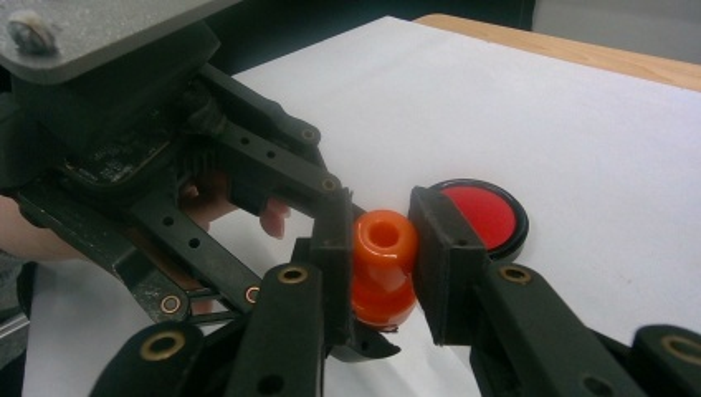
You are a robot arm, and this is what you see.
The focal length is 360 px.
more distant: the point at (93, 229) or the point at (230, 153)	the point at (230, 153)
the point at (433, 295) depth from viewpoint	76 mm
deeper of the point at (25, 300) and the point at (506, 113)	the point at (506, 113)
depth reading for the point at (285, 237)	245 mm
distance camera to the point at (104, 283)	240 mm
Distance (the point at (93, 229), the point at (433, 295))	97 mm
